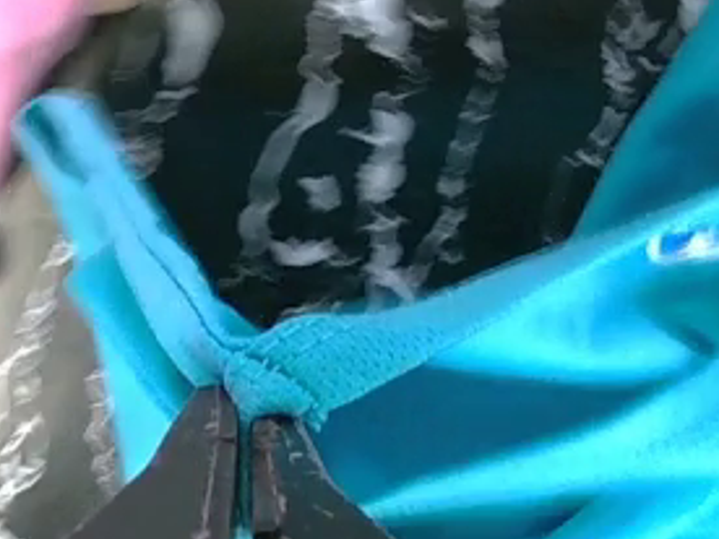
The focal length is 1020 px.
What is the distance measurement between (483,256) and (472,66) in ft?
0.20

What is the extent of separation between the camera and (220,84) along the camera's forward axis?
1.047 feet

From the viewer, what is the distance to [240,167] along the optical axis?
0.33 meters

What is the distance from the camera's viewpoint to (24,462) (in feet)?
1.11

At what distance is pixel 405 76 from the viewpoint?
12.85 inches

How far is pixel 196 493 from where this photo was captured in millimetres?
102

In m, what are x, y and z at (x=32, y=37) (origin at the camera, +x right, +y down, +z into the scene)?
(-0.088, -0.062, 0.267)

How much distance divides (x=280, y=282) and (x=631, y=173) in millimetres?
115

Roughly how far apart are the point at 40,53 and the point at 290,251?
4.08 inches

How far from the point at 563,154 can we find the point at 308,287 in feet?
0.31

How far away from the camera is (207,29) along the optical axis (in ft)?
1.03

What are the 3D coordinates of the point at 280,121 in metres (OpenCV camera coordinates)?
(-0.026, -0.047, 0.324)

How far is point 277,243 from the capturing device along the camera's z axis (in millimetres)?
333

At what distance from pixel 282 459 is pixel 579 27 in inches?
9.84

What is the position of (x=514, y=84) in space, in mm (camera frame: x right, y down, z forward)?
(49, -59, 332)

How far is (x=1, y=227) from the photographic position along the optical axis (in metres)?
0.32

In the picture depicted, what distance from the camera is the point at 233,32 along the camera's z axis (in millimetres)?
316

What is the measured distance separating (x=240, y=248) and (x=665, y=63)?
0.15 m
